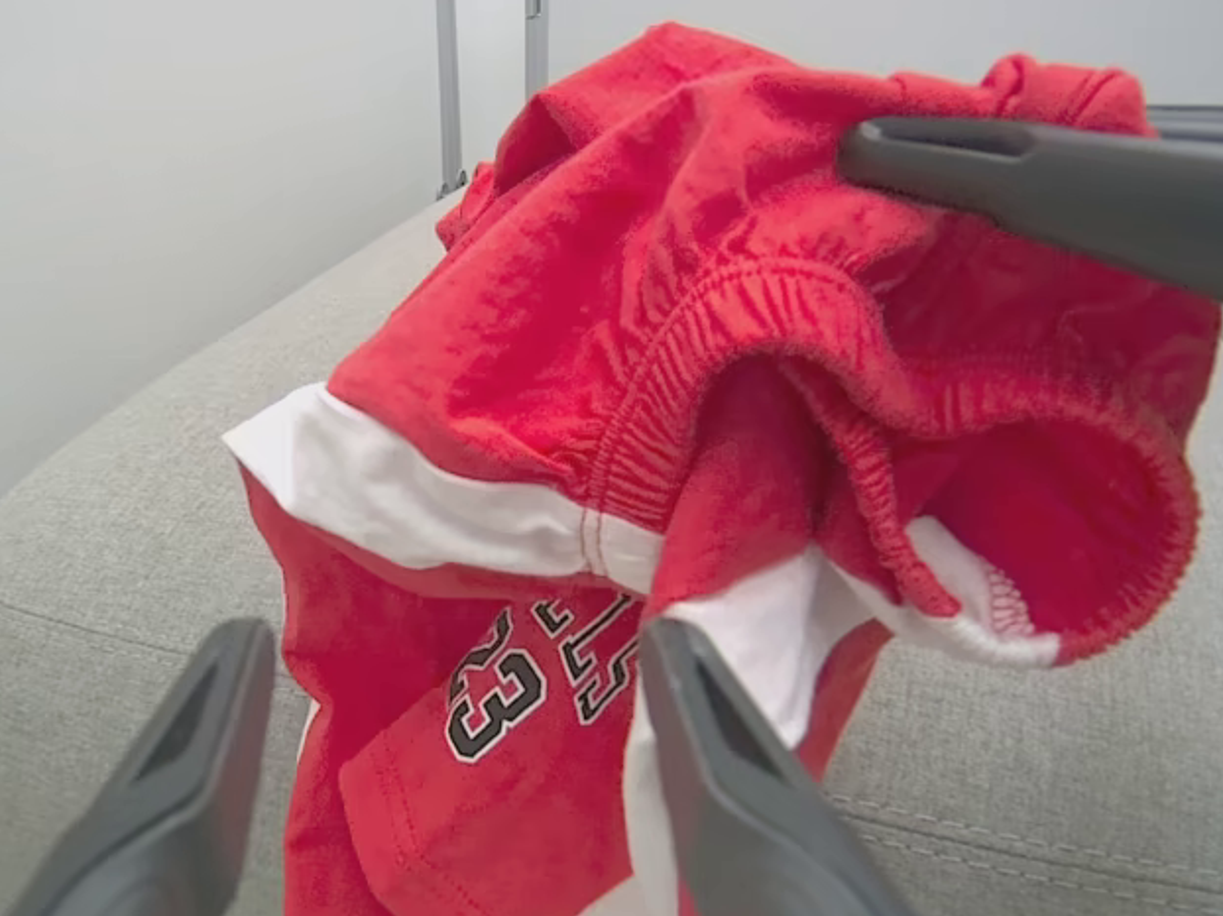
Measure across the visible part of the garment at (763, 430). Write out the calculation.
True size: about 25.4 cm
Edge pixels: (286, 879), (1133, 83)
Apparent size = sqrt((1133 - 286)^2 + (879 - 83)^2) = 1162 px
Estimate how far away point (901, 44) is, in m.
1.165
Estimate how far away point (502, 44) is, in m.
1.347
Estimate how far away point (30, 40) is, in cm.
68.6
